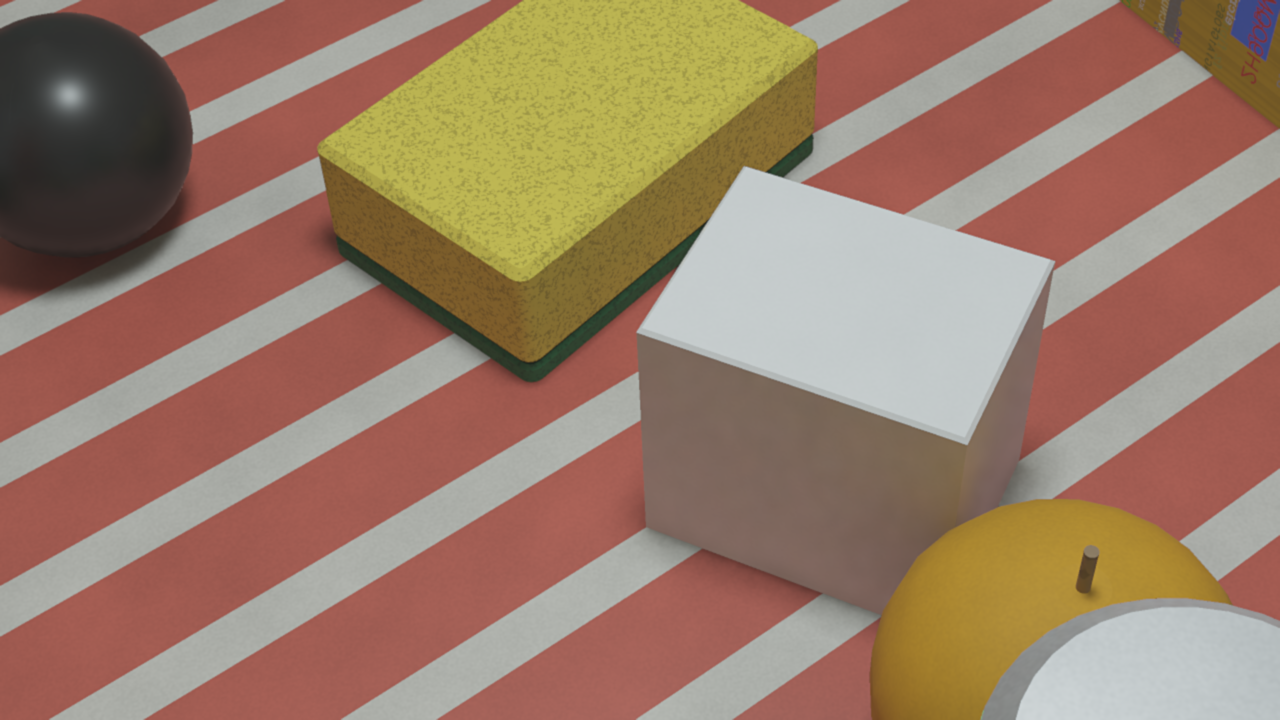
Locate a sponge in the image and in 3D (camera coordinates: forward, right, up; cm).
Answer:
(565, 163), at (43.5, -1.7, 4.4)

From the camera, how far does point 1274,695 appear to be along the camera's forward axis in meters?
0.23

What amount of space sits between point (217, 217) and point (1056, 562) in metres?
0.24

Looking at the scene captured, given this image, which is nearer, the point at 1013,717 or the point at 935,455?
the point at 1013,717

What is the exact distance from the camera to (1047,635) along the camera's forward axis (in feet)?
0.78

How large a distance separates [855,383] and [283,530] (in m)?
0.13

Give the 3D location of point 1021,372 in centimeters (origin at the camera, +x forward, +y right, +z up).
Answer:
(38.1, 7.4, -0.2)

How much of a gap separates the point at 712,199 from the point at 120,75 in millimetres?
137

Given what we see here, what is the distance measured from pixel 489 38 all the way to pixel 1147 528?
0.672 feet

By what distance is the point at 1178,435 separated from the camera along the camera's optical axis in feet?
1.39

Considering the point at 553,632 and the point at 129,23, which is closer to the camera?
the point at 553,632

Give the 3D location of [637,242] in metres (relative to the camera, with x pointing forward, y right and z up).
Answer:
(0.442, -0.001, 0.026)

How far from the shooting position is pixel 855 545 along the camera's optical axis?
0.38 metres

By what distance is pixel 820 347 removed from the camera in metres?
0.36

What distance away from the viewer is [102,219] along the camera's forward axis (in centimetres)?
44.3

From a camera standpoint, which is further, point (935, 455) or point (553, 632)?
point (553, 632)

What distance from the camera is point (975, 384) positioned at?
0.35 metres

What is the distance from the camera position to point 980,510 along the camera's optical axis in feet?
1.28
